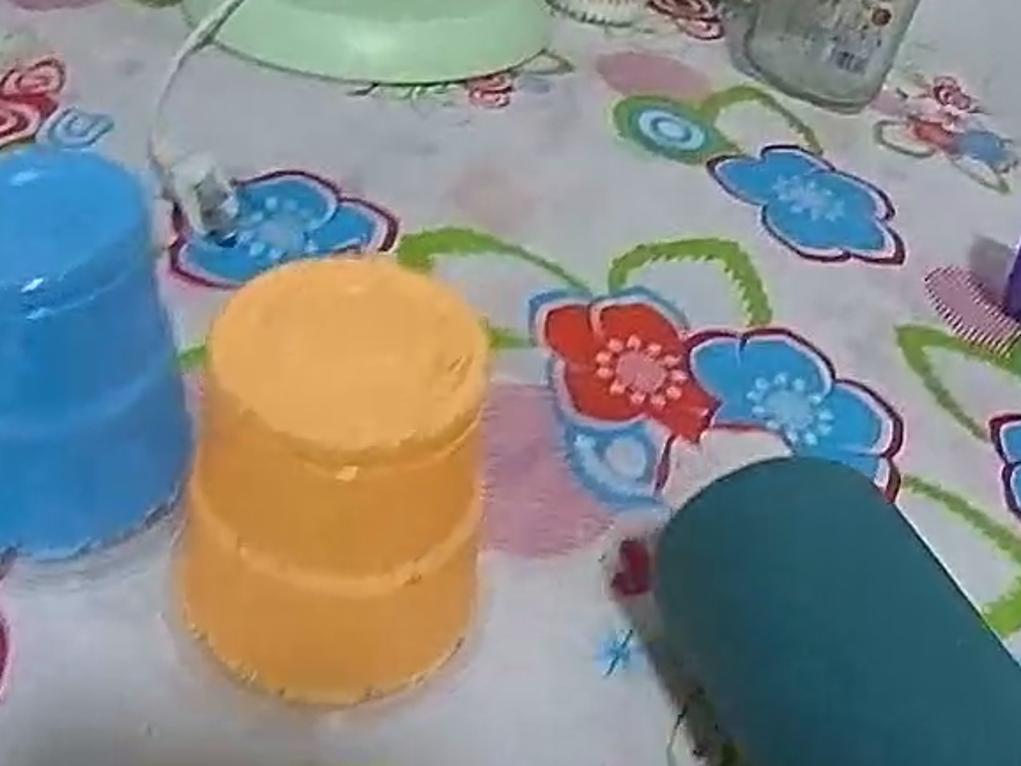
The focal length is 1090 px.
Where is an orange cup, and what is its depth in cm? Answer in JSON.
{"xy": [331, 540], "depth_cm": 19.4}
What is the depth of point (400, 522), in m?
0.197
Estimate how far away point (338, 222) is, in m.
0.350
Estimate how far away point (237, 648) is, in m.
0.217
